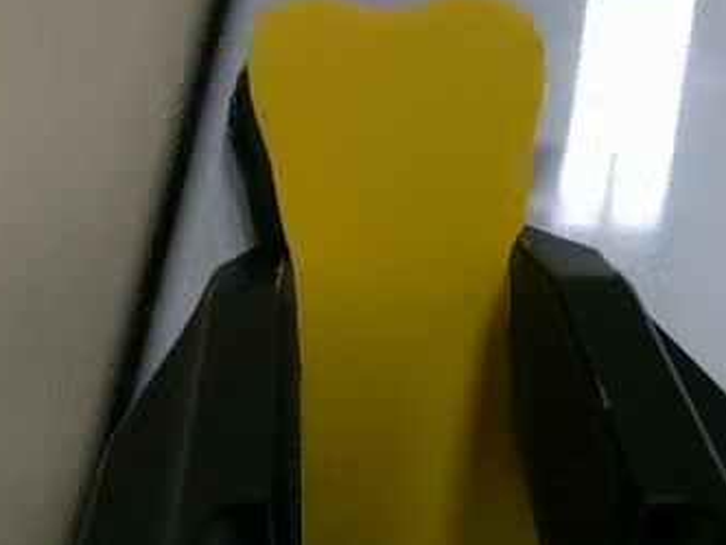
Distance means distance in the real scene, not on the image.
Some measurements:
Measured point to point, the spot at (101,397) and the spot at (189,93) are 4 centimeters apart.
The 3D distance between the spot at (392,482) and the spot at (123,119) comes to 5 centimeters.
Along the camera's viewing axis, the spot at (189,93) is 11 centimeters out.
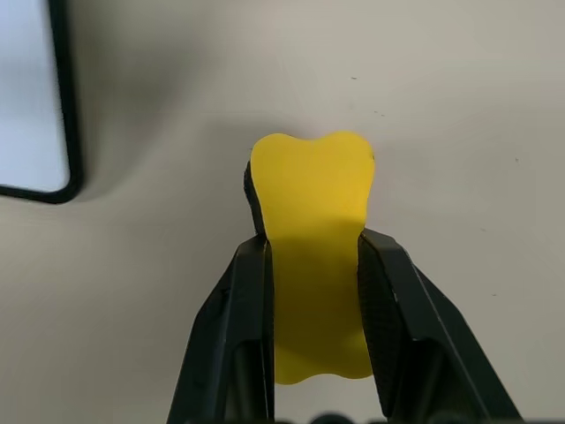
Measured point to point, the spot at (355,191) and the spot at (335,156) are 1 centimeter apart.
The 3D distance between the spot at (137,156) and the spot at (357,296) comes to 8 centimeters.
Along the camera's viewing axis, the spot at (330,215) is 9 centimeters out.
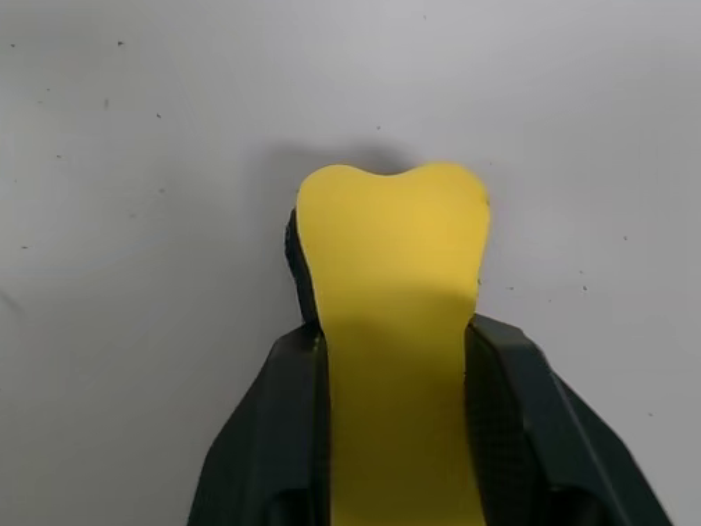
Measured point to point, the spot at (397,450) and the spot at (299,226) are 4 centimeters apart.
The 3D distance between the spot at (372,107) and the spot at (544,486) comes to 8 centimeters.
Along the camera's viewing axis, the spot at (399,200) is 9 centimeters out.
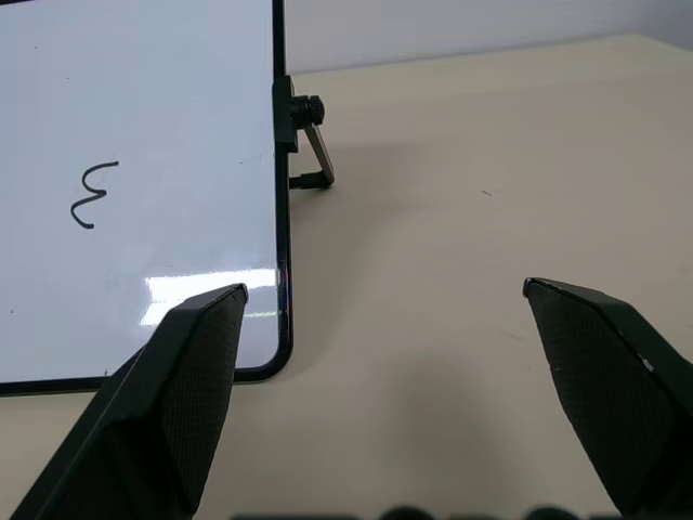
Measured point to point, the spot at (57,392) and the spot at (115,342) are 3 centimeters apart.
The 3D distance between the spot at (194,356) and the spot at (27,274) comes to 15 centimeters.
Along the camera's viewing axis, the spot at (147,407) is 6 centimeters out.
